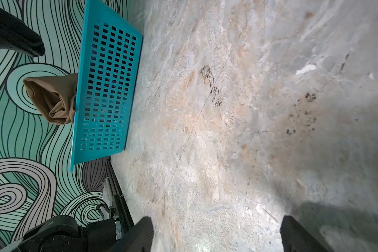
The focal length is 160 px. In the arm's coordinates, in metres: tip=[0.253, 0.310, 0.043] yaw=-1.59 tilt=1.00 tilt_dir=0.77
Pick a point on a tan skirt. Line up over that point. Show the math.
Tan skirt: pixel (52, 99)
Spot straight below the gripper: (250, 212)
Gap right in the picture: about -0.365 m
Gap up in the picture: about 0.152 m
Picture right, in the arm's axes = (cos(yaw), sin(yaw)) = (cos(-1.59), sin(-1.59)) = (-0.019, -1.000)
Picture up, in the arm's axes = (-sin(yaw), cos(yaw)) = (1.000, -0.019)
Move = gap right * picture right + gap up * picture up = -0.365 * (-0.019, -1.000) + 0.152 * (1.000, -0.019) = (0.159, 0.362) m
New position = tip + move = (0.253, 0.310) + (0.159, 0.362) = (0.412, 0.672) m
Length of the move = sqrt(0.159^2 + 0.362^2) = 0.395 m
Lined up before the move (within 0.02 m)? 0.395 >= 0.02, so no
